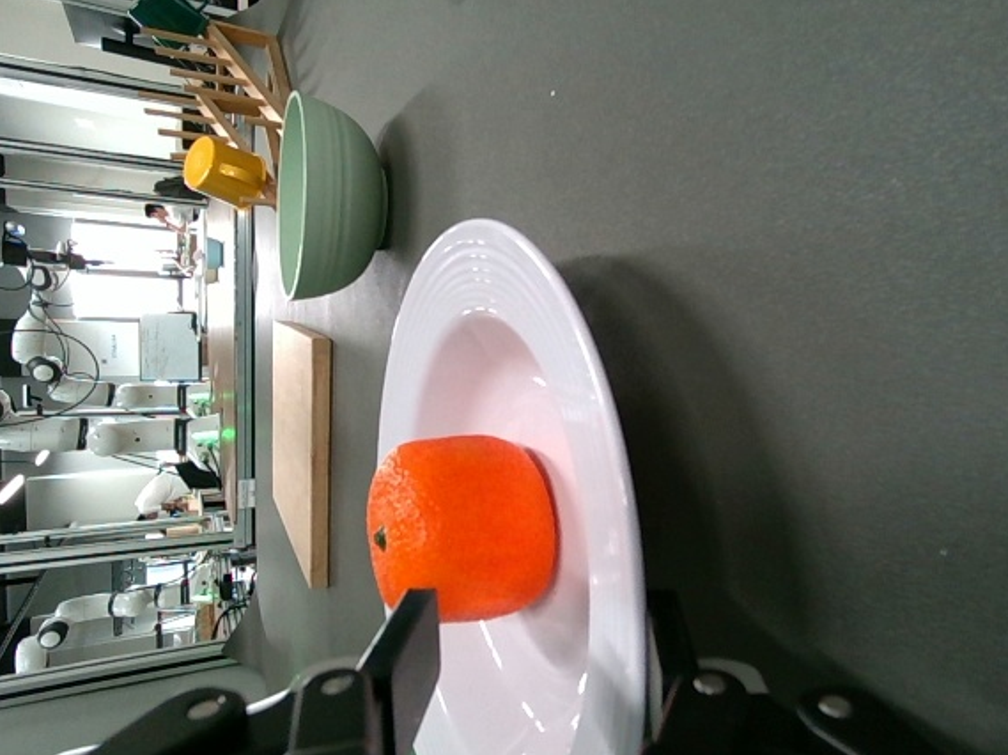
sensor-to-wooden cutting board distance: 27 inches.
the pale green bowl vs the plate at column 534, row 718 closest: The plate.
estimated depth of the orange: 8 inches.
